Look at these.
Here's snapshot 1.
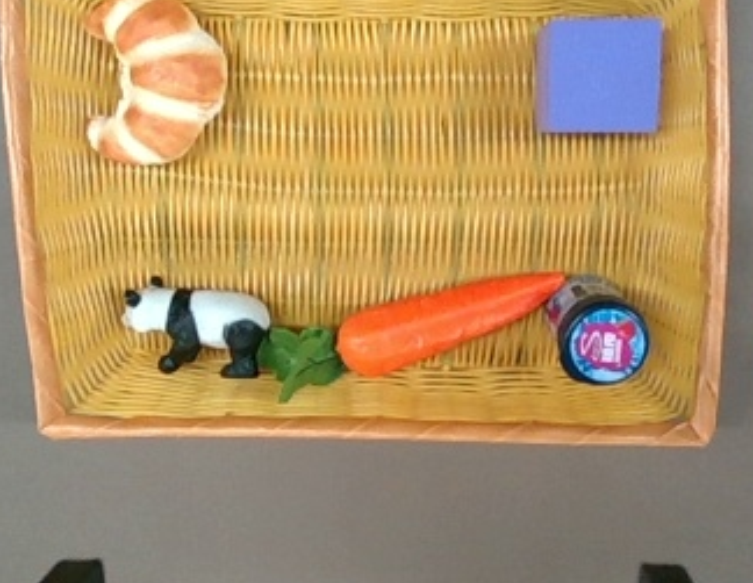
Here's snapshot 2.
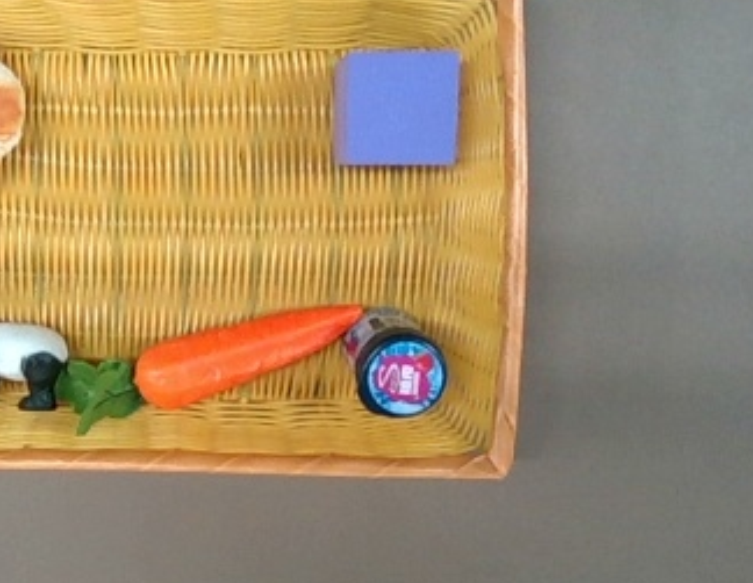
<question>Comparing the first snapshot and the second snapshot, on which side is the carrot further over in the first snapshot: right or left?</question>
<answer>right</answer>
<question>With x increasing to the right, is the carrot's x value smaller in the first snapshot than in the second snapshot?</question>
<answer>no</answer>
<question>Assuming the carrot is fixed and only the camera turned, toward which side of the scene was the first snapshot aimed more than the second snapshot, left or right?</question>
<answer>left</answer>
